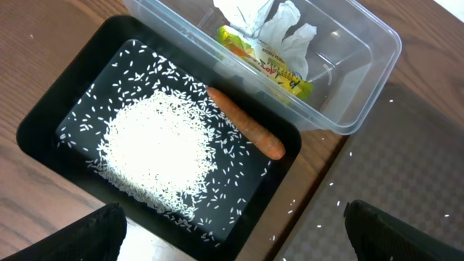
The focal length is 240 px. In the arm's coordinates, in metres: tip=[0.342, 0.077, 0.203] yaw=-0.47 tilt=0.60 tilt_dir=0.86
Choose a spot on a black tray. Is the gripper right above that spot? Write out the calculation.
Black tray: at (121, 29)
Where the gripper would land: (206, 177)
Error right in the picture: about -0.110 m
Error up in the picture: about 0.181 m
Picture right, in the arm's axes = (cos(yaw), sin(yaw)) = (cos(-0.47), sin(-0.47)) = (0.892, -0.453)
Picture up, in the arm's axes = (-sin(yaw), cos(yaw)) = (0.453, 0.892)
Move = error right * picture right + error up * picture up = -0.110 * (0.892, -0.453) + 0.181 * (0.453, 0.892) = (-0.016, 0.211) m
Target = tip + move = (0.342, 0.077) + (-0.016, 0.211) = (0.326, 0.288) m
Length of the move = sqrt((-0.016)^2 + 0.211^2) = 0.212 m
Lined up (within 0.02 m)? 0.212 >= 0.02, so no
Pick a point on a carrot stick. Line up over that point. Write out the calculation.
Carrot stick: at (259, 136)
Where the gripper would land: (206, 177)
Error right in the picture: about 0.062 m
Error up in the picture: about 0.052 m
Picture right, in the arm's axes = (cos(yaw), sin(yaw)) = (cos(-0.47), sin(-0.47)) = (0.892, -0.453)
Picture up, in the arm's axes = (-sin(yaw), cos(yaw)) = (0.453, 0.892)
Move = error right * picture right + error up * picture up = 0.062 * (0.892, -0.453) + 0.052 * (0.453, 0.892) = (0.079, 0.018) m
Target = tip + move = (0.342, 0.077) + (0.079, 0.018) = (0.421, 0.095) m
Length of the move = sqrt(0.079^2 + 0.018^2) = 0.081 m
Lined up already (within 0.02 m)? 0.081 >= 0.02, so no
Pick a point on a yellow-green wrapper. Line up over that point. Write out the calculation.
Yellow-green wrapper: at (250, 49)
Where the gripper would land: (206, 177)
Error right in the picture: about 0.043 m
Error up in the picture: about 0.149 m
Picture right, in the arm's axes = (cos(yaw), sin(yaw)) = (cos(-0.47), sin(-0.47)) = (0.892, -0.453)
Picture up, in the arm's axes = (-sin(yaw), cos(yaw)) = (0.453, 0.892)
Move = error right * picture right + error up * picture up = 0.043 * (0.892, -0.453) + 0.149 * (0.453, 0.892) = (0.106, 0.113) m
Target = tip + move = (0.342, 0.077) + (0.106, 0.113) = (0.448, 0.190) m
Length of the move = sqrt(0.106^2 + 0.113^2) = 0.155 m
Lined up already (within 0.02 m)? 0.155 >= 0.02, so no
